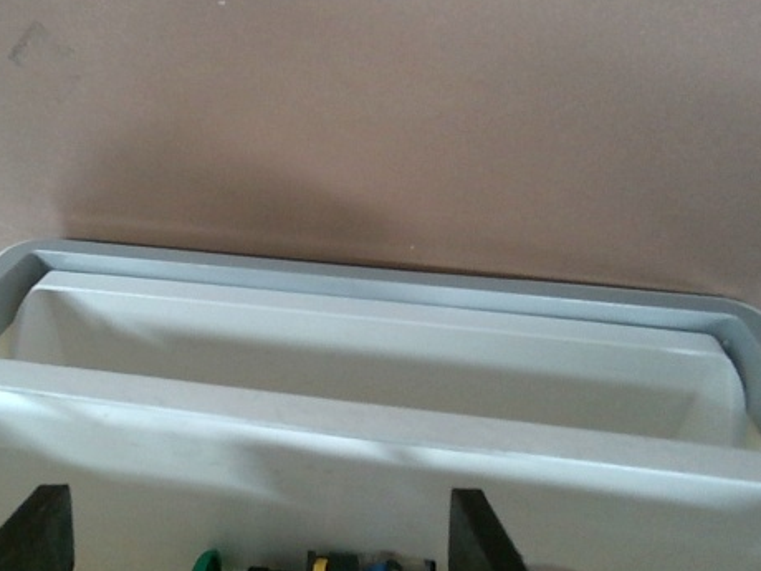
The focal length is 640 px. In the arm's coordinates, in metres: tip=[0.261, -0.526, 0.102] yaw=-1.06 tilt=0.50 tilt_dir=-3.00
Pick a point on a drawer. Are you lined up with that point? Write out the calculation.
Drawer: pixel (313, 441)
Spot straight below the gripper: (277, 466)
Error right in the picture ≈ 0.011 m
Error up in the picture ≈ 0.014 m
Picture right, in the arm's axes = (cos(yaw), sin(yaw)) = (cos(-1.06), sin(-1.06)) = (0.489, -0.872)
Picture up, in the arm's axes = (-sin(yaw), cos(yaw)) = (0.872, 0.489)
Move = error right · picture right + error up · picture up = 0.011 · (0.489, -0.872) + 0.014 · (0.872, 0.489) = (0.018, -0.003) m
Target = tip + move = (0.261, -0.526) + (0.018, -0.003) = (0.279, -0.529) m
Length of the move = √(0.018² + (-0.003)²) = 0.018 m
Lined up (within 0.02 m)? 0.018 < 0.02, so yes
